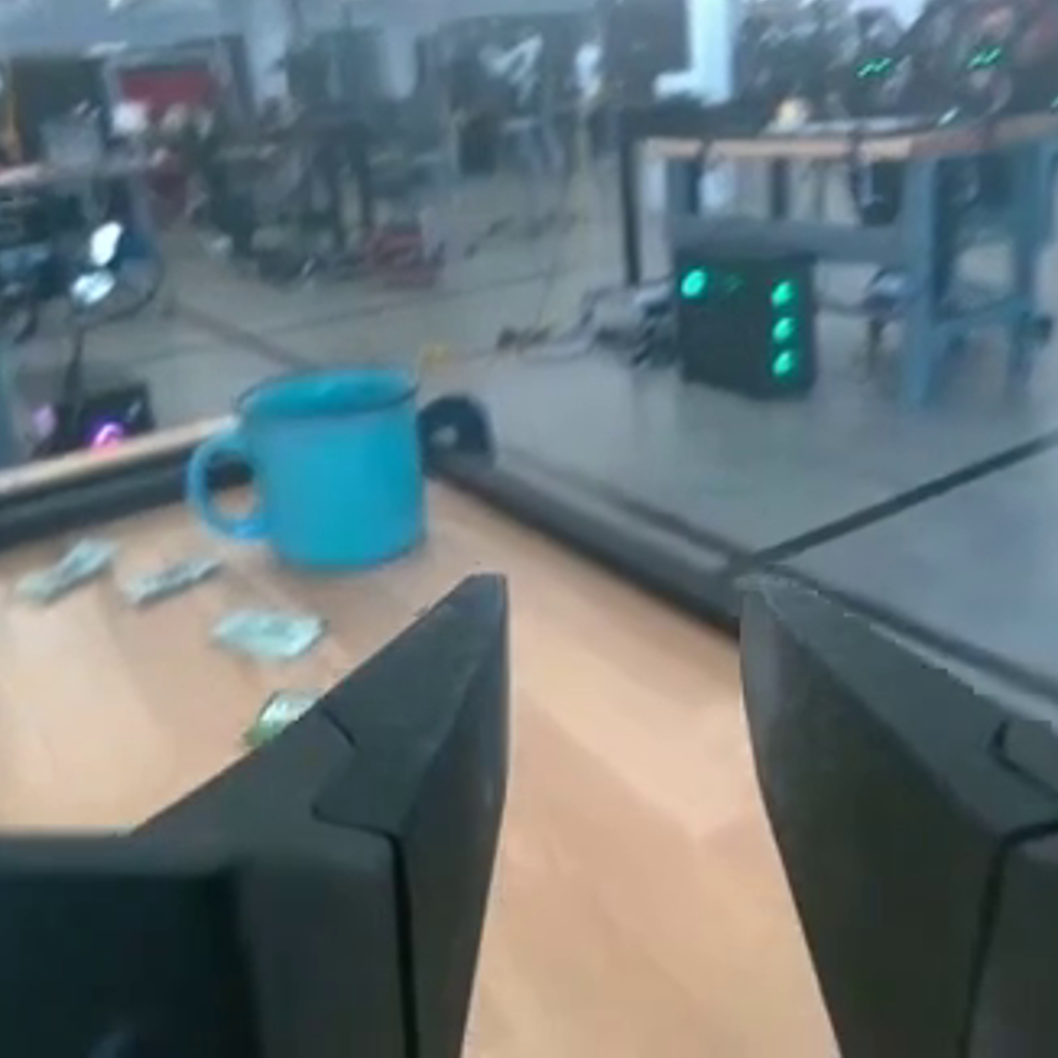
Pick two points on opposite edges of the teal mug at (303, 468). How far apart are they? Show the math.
Actual size ≈ 12.5 cm
Edge pixels: (301, 374), (307, 569)
Size in pixels = sqrt((307 - 301)^2 + (569 - 374)^2) = 195 px
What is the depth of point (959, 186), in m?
3.351
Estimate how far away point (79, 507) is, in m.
0.728
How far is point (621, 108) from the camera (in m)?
4.100
